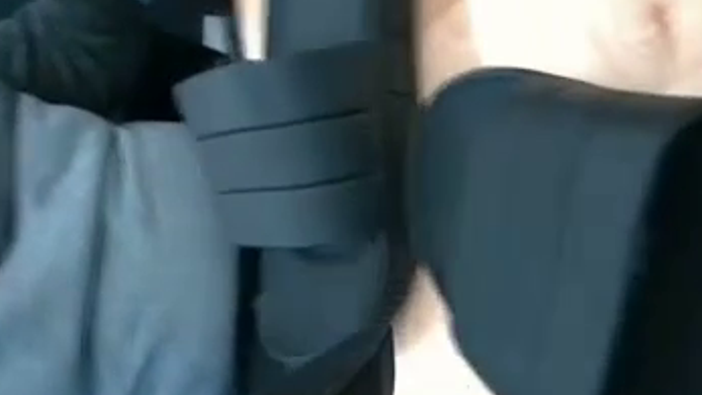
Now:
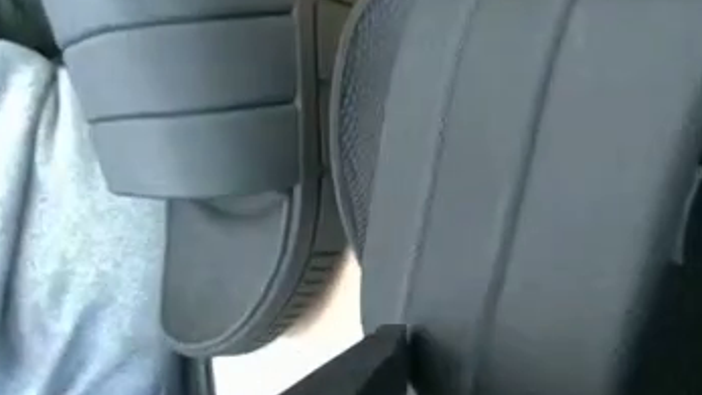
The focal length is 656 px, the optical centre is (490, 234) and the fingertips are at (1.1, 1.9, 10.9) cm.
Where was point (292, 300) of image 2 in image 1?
[380, 318]
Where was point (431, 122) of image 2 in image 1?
[499, 196]
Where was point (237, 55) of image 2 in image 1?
[336, 144]
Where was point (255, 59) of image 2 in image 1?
[348, 146]
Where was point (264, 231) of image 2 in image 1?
[355, 267]
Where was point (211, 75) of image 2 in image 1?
[316, 159]
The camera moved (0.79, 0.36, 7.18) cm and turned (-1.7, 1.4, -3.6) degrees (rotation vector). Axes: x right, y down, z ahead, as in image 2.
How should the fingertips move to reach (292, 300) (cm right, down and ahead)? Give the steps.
Match in image 1: (380, 318)
Lens distortion: small
With the camera's turn undone = (380, 318) rotated by (1.7, -1.4, 3.6) degrees = (359, 291)
Parallax in x = 359 - 292 = 67 px
Pixels from centre = 359 - 490 = -131 px
Depth = (focal length × move right - pixels from centre × move ahead) / parallax = (656 × 0.79 - (-131) × 7.18) / 67 = (518.24 - (-940.58)) / 67 = 1458.82 / 67 = 21.8 cm
Right of the camera = (x - centre x) × depth / focal length = (292 - 490) × 21.8 / 656 = -6.6 cm
Down from the camera = (y - centre y) × depth / focal length = (300 - 234) × 21.8 / 656 = 2.2 cm
Offset = (right, down, depth) - fingertips = (-6.6, 2.2, 21.8) - (1.1, 1.9, 10.9) = (-7.7, 0.3, 10.9) cm
Would the fingertips close on that exact spot? no
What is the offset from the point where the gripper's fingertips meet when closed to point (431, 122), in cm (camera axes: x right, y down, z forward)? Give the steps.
Match in image 1: (499, 196)
Lens distortion: small
With the camera's turn undone = (499, 196) rotated by (1.7, -1.4, 3.6) degrees = (486, 177)
Parallax in x = 486 - 431 = 55 px
Pixels from centre = 486 - 490 = -4 px
Depth = (focal length × move right - pixels from centre × move ahead) / parallax = (656 × 0.79 - (-4) × 7.18) / 55 = (518.24 - (-28.72)) / 55 = 546.96 / 55 = 9.9 cm
Right of the camera = (x - centre x) × depth / focal length = (431 - 490) × 9.9 / 656 = -0.9 cm
Down from the camera = (y - centre y) × depth / focal length = (122 - 234) × 9.9 / 656 = -1.7 cm
Offset = (right, down, depth) - fingertips = (-0.9, -1.7, 9.9) - (1.1, 1.9, 10.9) = (-2.0, -3.6, -1.0) cm
Would the fingertips close on that exact spot? no
